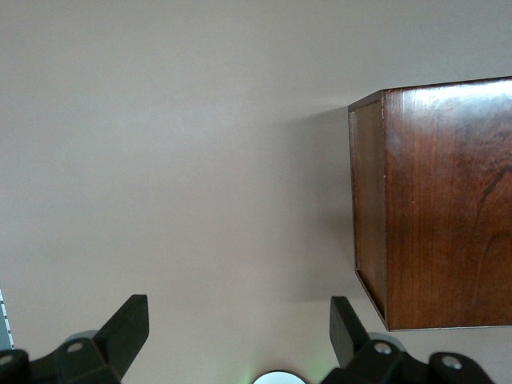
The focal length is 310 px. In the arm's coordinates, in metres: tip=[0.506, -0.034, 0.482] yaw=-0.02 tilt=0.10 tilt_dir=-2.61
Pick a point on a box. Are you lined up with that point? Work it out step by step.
Box: at (430, 146)
Going straight down, the gripper lands at: (273, 193)
Gap right in the image ≈ 0.215 m
Gap up in the image ≈ 0.089 m
Image right, in the arm's axes = (cos(yaw), sin(yaw)) = (cos(-0.02), sin(-0.02)) = (1.000, -0.020)
Image up, in the arm's axes = (-sin(yaw), cos(yaw)) = (0.020, 1.000)
Move = gap right × image right + gap up × image up = 0.215 × (1.000, -0.020) + 0.089 × (0.020, 1.000) = (0.217, 0.085) m
Target = tip + move = (0.506, -0.034) + (0.217, 0.085) = (0.723, 0.051) m
Length of the move = √(0.217² + 0.085²) = 0.233 m
Lined up (within 0.02 m)? 0.233 ≥ 0.02, so no
